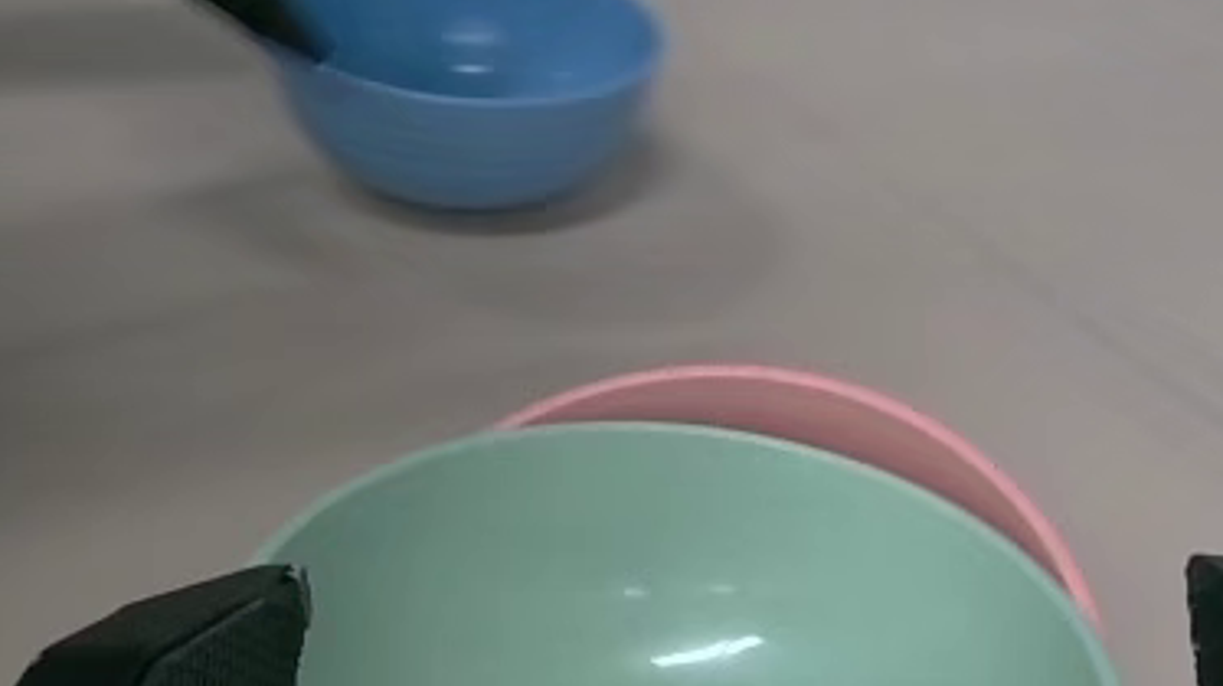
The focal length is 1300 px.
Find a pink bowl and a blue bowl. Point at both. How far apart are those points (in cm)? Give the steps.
Pink bowl: at (822, 413), depth: about 26.7 cm
Blue bowl: at (488, 73), depth: about 46.5 cm
Offset in the image plane: about 15.9 cm
Depth offset = 46.5 - 26.7 = 19.8 cm
Distance = sqrt(offset in the image plane^2 + depth offset^2) = sqrt(15.9^2 + 19.8^2) = 25.4 cm
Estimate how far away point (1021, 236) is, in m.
0.456
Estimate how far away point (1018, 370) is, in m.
0.388
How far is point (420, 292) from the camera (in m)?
0.374
